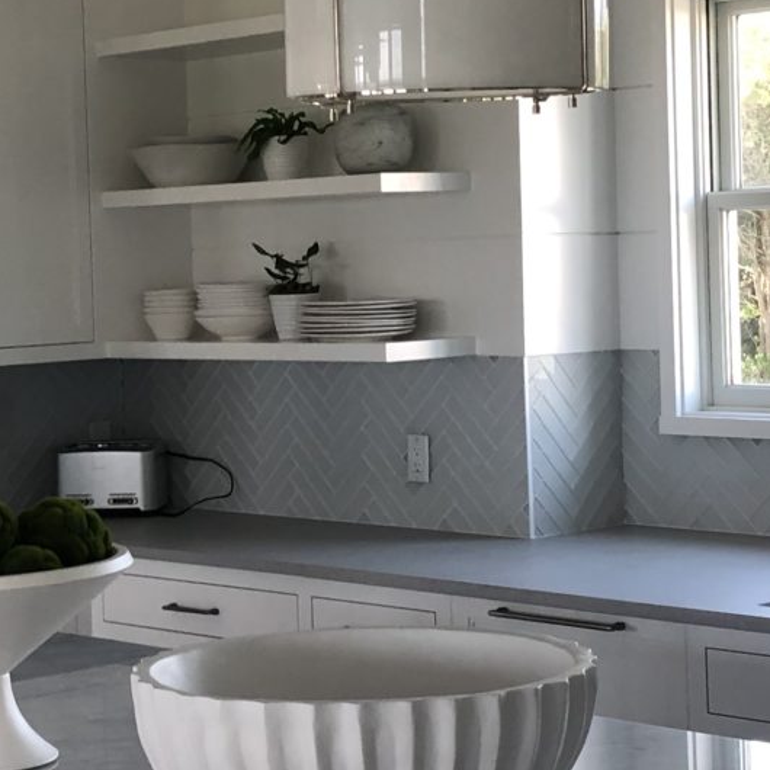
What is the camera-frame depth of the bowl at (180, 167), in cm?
622.8
